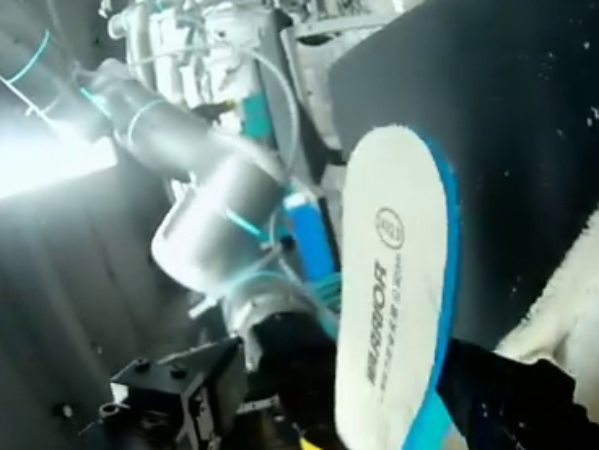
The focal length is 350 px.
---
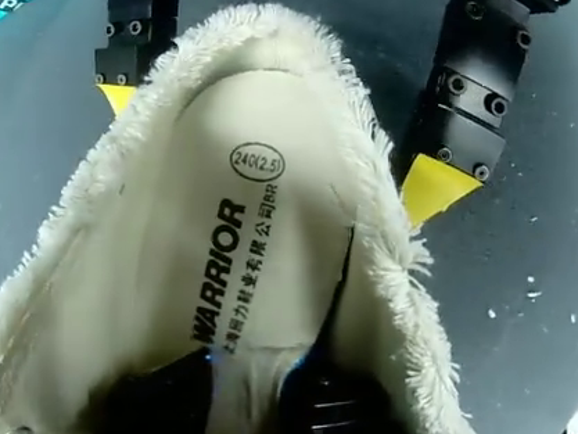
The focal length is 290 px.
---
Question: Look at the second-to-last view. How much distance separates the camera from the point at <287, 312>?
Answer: Roughly 32.1 cm.

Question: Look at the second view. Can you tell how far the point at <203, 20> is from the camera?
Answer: It's roughly 11.2 cm from the lens.

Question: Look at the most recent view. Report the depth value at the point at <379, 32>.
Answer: The point at <379, 32> sits about 10.3 cm away.

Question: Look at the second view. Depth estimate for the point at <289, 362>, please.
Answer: Looks like 8.6 cm.

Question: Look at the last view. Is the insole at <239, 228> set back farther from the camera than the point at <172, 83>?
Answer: Yes

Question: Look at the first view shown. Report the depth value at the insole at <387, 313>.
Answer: Estimated at 10.5 cm.

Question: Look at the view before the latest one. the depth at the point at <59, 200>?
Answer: It's roughly 286.0 cm from the lens.

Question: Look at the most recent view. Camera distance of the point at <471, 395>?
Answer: Roughly 9.6 cm.

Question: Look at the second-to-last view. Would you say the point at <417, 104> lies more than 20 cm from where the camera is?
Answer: Yes

